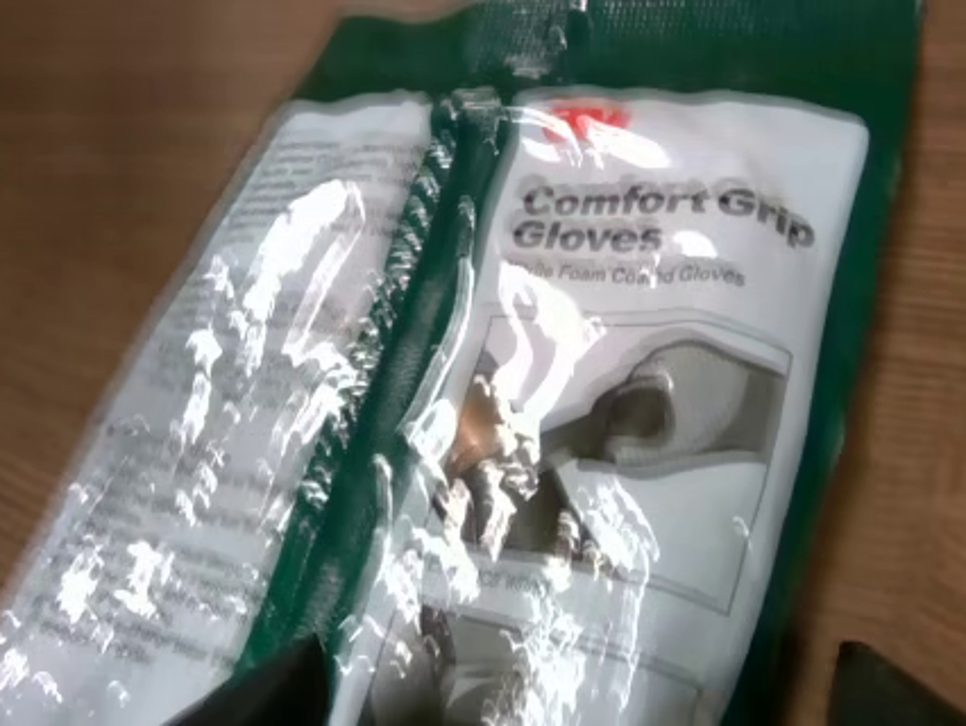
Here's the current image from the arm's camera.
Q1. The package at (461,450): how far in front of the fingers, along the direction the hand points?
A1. About 2.6 cm.

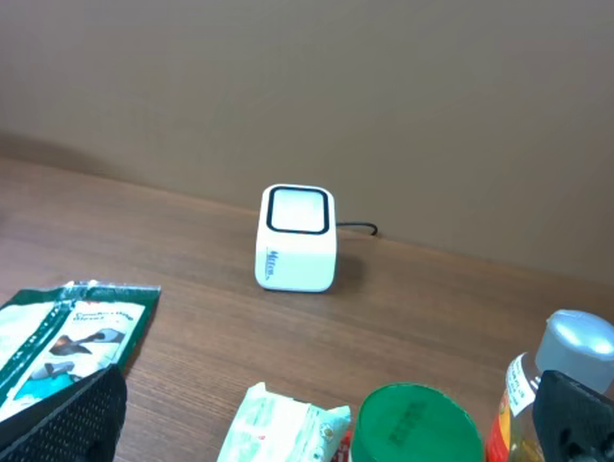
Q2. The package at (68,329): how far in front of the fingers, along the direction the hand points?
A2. About 22.0 cm.

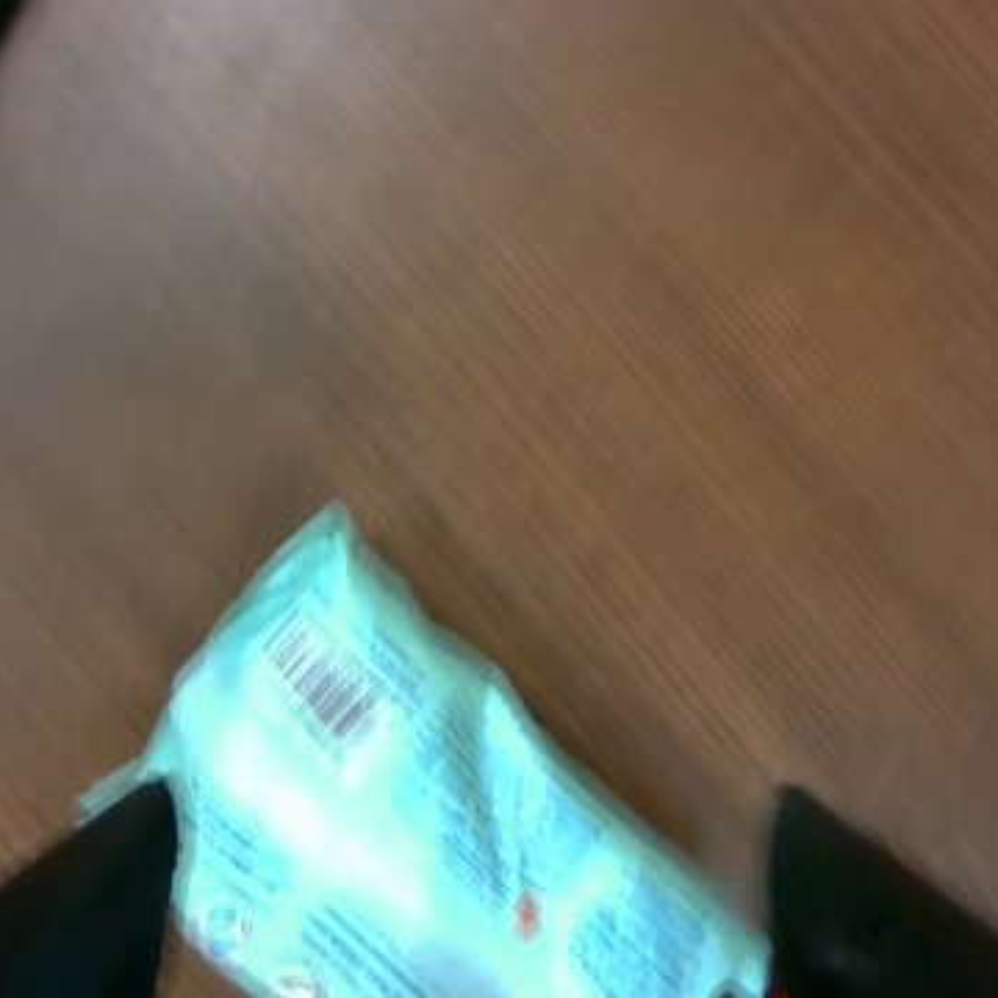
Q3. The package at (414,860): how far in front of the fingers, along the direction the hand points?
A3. About 5.2 cm.

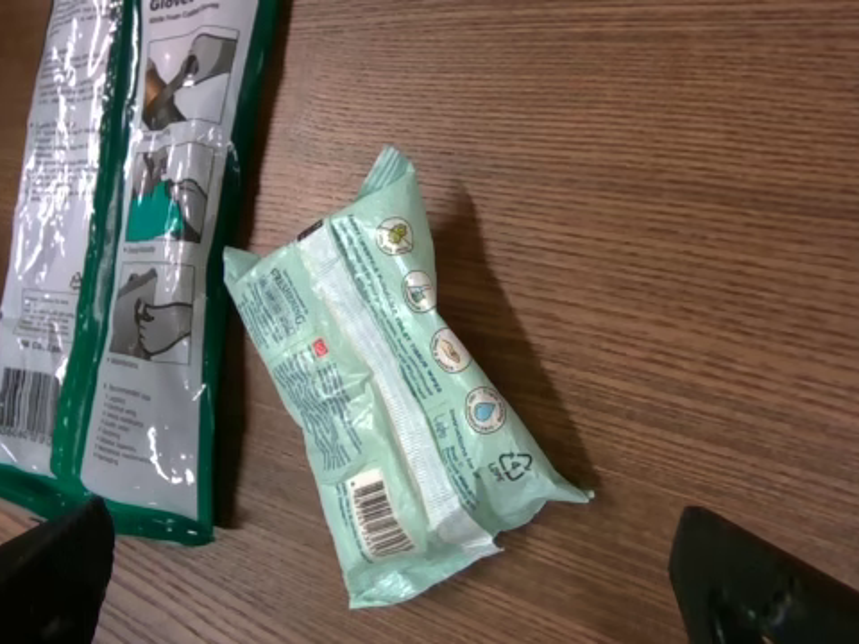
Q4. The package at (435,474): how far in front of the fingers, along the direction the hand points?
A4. About 6.2 cm.

